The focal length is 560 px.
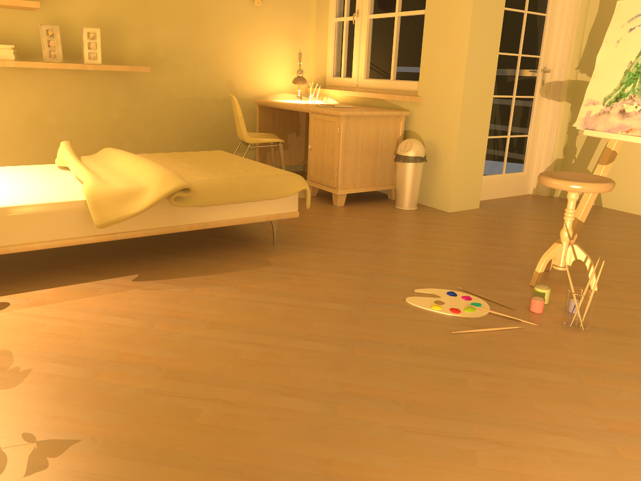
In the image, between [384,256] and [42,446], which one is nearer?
[42,446]

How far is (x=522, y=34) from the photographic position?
4505 mm

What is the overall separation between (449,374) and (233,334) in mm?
821

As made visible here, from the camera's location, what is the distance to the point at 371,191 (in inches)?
193

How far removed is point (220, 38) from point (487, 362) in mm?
3975

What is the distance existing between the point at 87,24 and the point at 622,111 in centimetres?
382

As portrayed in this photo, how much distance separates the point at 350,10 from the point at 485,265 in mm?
3153

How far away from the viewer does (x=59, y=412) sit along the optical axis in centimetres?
163

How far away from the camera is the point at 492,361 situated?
6.67 ft

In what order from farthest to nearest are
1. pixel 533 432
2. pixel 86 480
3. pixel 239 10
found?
1. pixel 239 10
2. pixel 533 432
3. pixel 86 480

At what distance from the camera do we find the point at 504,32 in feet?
14.4

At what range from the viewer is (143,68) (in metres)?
4.35

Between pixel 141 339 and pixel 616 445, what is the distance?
1.61 metres

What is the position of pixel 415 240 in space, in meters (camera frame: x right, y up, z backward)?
(0.60, 0.00, -3.49)

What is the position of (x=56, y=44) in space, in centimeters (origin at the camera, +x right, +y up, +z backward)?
(-195, 145, -410)

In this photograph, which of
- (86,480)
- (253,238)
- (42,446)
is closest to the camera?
(86,480)

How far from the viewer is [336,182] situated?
4276 mm

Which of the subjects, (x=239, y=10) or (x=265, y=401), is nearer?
(x=265, y=401)

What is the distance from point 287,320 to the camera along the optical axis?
2.29 m

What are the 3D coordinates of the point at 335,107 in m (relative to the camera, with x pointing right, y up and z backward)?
(0.12, 1.08, -4.53)

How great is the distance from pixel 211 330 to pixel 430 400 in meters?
0.89

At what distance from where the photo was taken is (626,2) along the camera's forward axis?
3043 millimetres

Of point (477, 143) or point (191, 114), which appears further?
point (191, 114)
